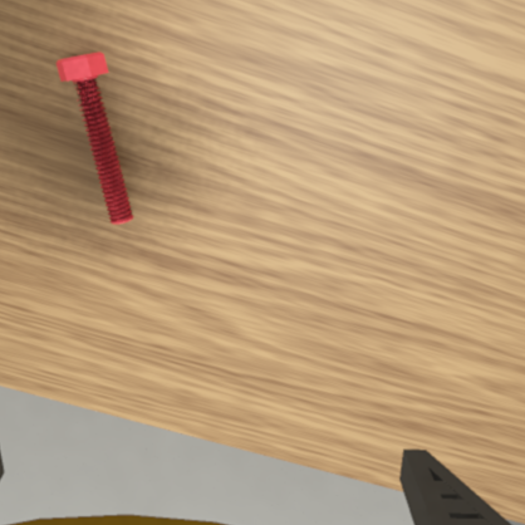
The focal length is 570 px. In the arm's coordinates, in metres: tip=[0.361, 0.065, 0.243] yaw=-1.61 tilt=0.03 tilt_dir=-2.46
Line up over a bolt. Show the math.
Bolt: pixel (98, 131)
Spot straight below the gripper: (225, 165)
Error right in the image ≈ -0.075 m
Error up in the image ≈ 0.025 m
Image right, in the arm's axes = (cos(yaw), sin(yaw)) = (cos(-1.61), sin(-1.61)) = (-0.039, -0.999)
Image up, in the arm's axes = (-sin(yaw), cos(yaw)) = (0.999, -0.039)
Move = error right · image right + error up · image up = -0.075 · (-0.039, -0.999) + 0.025 · (0.999, -0.039) = (0.028, 0.074) m
Goal = tip + move = (0.361, 0.065) + (0.028, 0.074) = (0.389, 0.139) m
Length of the move = √(0.028² + 0.074²) = 0.079 m
Lined up before moving (within 0.02 m)? 0.079 ≥ 0.02, so no
